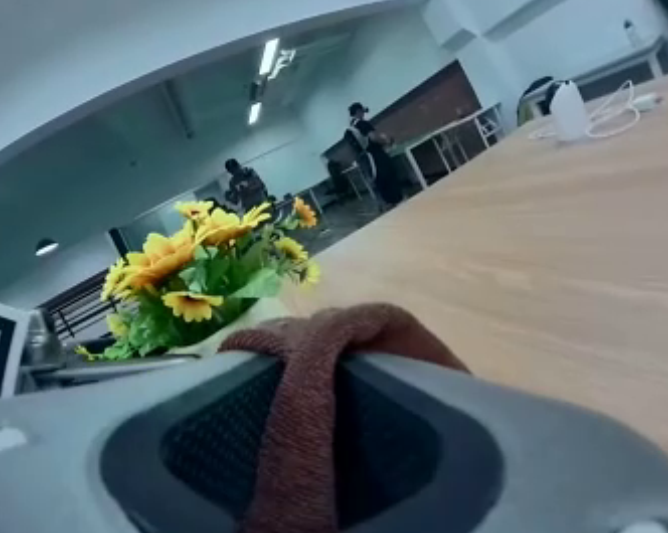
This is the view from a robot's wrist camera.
**Is the surface at [286, 99] nearer than 10 meters to the camera or not?**
Yes.

**Measure the straight-line distance from the surface at [119, 212] to the surface at [518, 19]. (Unit: metres) Digits only.**
6.8

**The surface at [335, 33] — depth in metres? Digits only.**
3.7

**Work out how far the surface at [174, 3] is from the camera's viewpoint. (Unit: metres) Digits only.**
1.6

